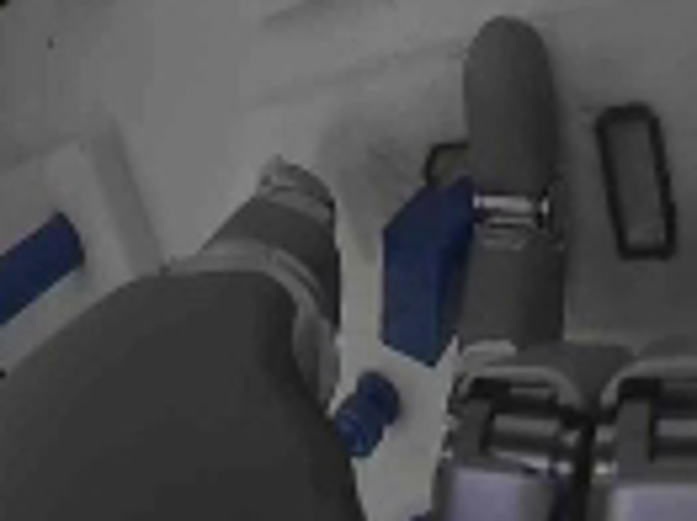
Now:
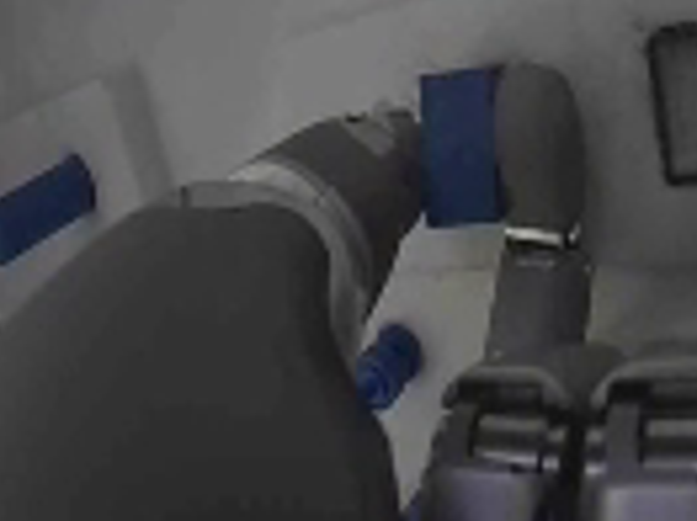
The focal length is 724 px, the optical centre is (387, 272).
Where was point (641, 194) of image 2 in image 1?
[596, 266]
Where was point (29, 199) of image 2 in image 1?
[22, 258]
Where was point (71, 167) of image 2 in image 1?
[60, 226]
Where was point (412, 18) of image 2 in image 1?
[367, 96]
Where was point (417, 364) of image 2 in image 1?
[395, 411]
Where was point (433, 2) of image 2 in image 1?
[387, 81]
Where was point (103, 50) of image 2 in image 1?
[82, 110]
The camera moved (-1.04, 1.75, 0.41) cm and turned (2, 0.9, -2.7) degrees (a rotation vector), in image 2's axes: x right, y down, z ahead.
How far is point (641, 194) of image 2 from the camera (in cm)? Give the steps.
Same point in image 1: (596, 266)
Lens distortion: too large to triangulate
Estimated depth ≈ 13.3 cm
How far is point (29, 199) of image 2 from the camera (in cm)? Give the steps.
Same point in image 1: (22, 258)
Lens distortion: too large to triangulate
Estimated depth ≈ 20.4 cm
